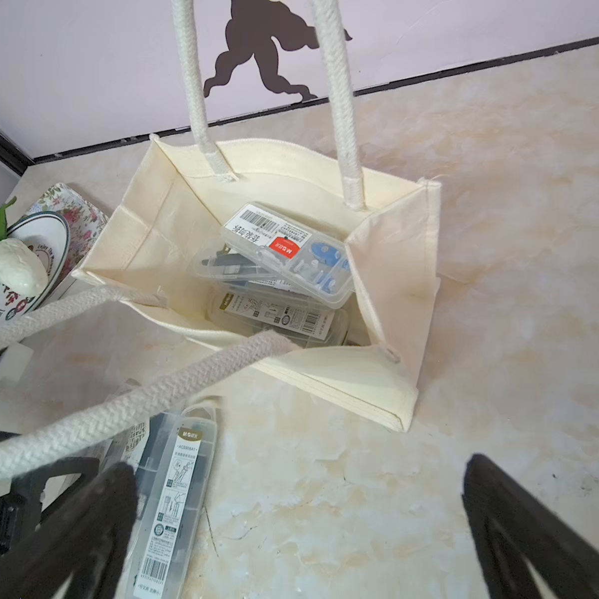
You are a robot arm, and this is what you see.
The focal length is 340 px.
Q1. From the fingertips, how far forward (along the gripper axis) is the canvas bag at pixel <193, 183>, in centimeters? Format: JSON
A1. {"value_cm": 23.6}

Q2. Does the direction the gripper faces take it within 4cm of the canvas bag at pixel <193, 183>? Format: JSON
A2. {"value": false}

